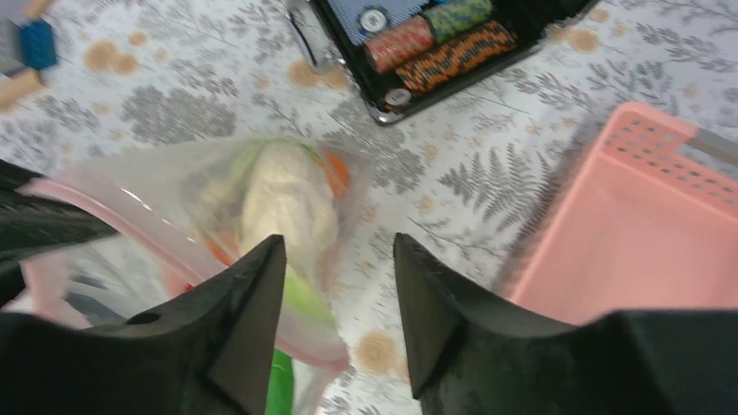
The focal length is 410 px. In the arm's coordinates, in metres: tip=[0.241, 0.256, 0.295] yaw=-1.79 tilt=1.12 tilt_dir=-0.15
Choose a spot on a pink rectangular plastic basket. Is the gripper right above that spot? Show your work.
Pink rectangular plastic basket: at (633, 249)
Spot straight below the gripper: (378, 275)
Offset right in the image: about 0.255 m
Offset up in the image: about 0.024 m
Image right, in the arm's axes = (cos(yaw), sin(yaw)) = (cos(-1.79), sin(-1.79)) = (-0.217, -0.976)
Image up, in the arm's axes = (-sin(yaw), cos(yaw)) = (0.976, -0.217)
Move = offset right * image right + offset up * image up = 0.255 * (-0.217, -0.976) + 0.024 * (0.976, -0.217) = (-0.032, -0.254) m
New position = tip + move = (0.241, 0.256) + (-0.032, -0.254) = (0.209, 0.002) m
Distance to move = sqrt((-0.032)^2 + (-0.254)^2) = 0.256 m
Lined up (within 0.02 m)? 0.256 >= 0.02, so no
